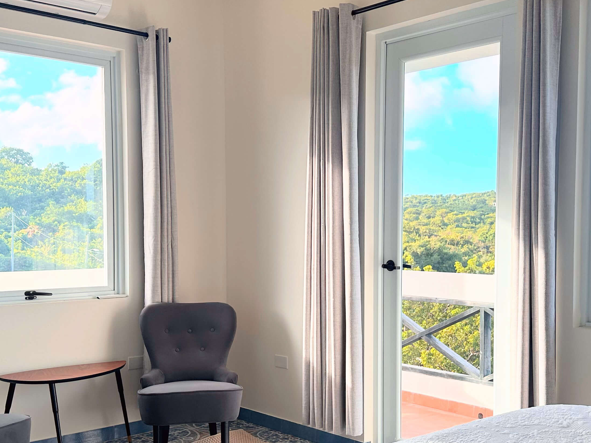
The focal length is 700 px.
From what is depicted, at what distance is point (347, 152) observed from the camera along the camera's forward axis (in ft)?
13.0

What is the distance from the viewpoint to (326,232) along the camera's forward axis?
408 centimetres

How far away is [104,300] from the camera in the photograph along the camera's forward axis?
4.32m

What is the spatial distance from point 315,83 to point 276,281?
51.0 inches

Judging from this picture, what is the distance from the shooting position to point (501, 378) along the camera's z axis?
336cm

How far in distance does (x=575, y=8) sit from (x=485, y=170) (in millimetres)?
869

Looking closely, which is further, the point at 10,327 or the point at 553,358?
the point at 10,327

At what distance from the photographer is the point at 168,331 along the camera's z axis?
166 inches

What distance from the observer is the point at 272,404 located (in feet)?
15.0

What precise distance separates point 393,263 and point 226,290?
150 cm

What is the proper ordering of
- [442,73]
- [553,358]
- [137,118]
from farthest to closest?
[137,118]
[442,73]
[553,358]

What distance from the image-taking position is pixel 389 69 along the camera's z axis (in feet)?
13.2

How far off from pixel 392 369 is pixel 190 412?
1162 mm

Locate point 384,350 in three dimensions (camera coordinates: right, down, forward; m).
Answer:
(0.51, 0.75, 3.98)

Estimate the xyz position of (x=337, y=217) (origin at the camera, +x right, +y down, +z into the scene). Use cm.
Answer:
(25, -2, 402)

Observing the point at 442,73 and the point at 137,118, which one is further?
the point at 137,118

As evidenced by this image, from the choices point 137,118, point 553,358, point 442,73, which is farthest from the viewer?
point 137,118

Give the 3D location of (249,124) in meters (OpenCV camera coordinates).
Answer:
(-0.31, -0.65, 4.77)

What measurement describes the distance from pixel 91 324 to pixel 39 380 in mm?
616

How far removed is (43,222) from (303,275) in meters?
1.60

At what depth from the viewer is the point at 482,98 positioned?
142 inches

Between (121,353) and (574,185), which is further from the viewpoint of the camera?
(121,353)

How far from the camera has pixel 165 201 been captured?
446 centimetres
